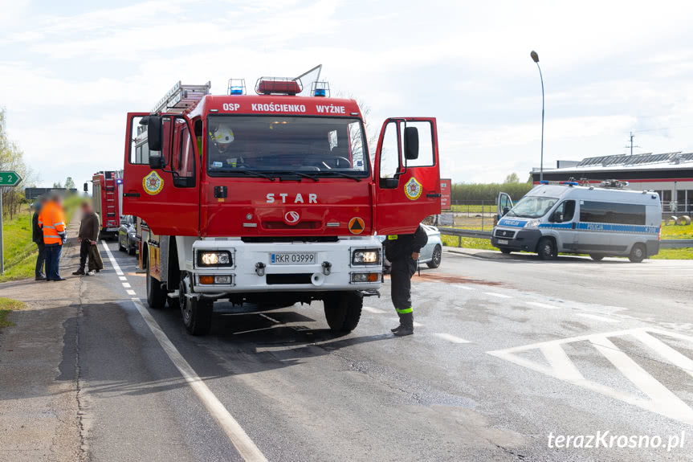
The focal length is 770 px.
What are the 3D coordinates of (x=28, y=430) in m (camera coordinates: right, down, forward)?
(-2.28, 1.43, 5.52)

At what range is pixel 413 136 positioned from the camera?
8.98 metres

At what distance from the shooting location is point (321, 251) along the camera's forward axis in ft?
28.3

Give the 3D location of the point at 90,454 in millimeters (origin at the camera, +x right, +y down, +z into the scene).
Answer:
(-1661, 1447, 4988)

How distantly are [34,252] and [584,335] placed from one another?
28471 millimetres

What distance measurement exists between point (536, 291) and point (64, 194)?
439 inches

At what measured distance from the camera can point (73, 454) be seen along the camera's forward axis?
498cm

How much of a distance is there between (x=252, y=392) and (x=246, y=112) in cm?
365

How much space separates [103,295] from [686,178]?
55.8 meters

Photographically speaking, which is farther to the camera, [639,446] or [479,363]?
[479,363]

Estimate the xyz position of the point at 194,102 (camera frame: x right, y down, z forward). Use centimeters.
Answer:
(-206, -174, 1043)

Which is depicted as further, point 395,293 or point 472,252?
point 472,252

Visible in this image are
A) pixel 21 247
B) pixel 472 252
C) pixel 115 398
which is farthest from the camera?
pixel 21 247

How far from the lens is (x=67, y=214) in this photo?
2078 centimetres

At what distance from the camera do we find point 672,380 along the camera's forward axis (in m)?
7.03

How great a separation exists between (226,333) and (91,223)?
1056 centimetres

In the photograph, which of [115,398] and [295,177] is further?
[295,177]

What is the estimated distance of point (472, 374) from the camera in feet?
24.1

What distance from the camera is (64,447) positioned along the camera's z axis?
5.11 m

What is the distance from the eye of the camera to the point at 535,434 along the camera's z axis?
536cm

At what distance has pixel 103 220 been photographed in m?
34.2

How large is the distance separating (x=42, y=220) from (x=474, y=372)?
500 inches

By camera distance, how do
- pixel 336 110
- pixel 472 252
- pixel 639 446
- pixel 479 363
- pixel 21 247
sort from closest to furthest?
pixel 639 446 < pixel 479 363 < pixel 336 110 < pixel 472 252 < pixel 21 247
